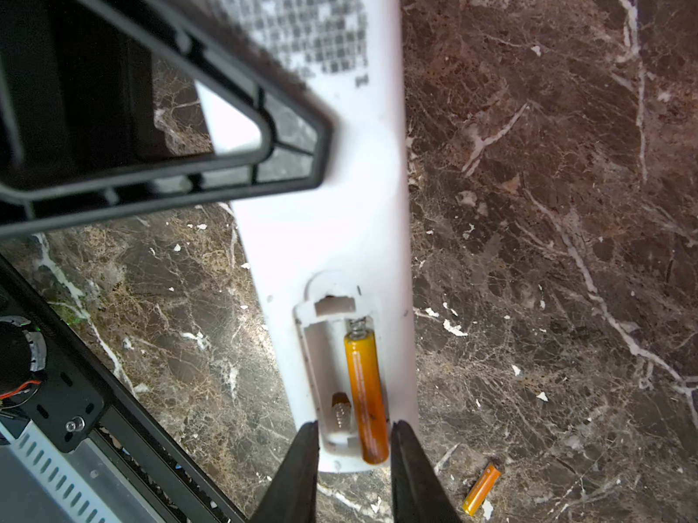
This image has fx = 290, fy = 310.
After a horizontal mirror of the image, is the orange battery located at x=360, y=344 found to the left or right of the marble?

right

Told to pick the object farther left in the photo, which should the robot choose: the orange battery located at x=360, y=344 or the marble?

the orange battery

